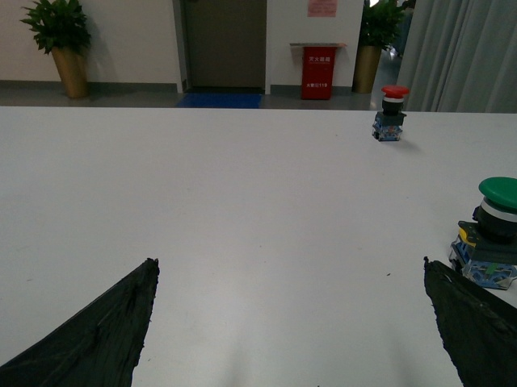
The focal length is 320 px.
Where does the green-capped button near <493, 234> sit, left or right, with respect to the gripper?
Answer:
My answer: right.
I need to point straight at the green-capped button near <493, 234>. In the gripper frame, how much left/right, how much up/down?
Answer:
You'd move 6 inches right and 2 inches down.
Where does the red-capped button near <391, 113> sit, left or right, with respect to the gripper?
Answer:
My answer: right.
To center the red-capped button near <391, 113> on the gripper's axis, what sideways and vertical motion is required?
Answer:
It's 7 inches right and 2 inches down.
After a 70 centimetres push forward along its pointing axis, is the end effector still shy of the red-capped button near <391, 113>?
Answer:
no
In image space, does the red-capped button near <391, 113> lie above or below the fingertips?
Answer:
The red-capped button near <391, 113> appears above the fingertips in the picture.
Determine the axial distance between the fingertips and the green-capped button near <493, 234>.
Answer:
4 inches or so.
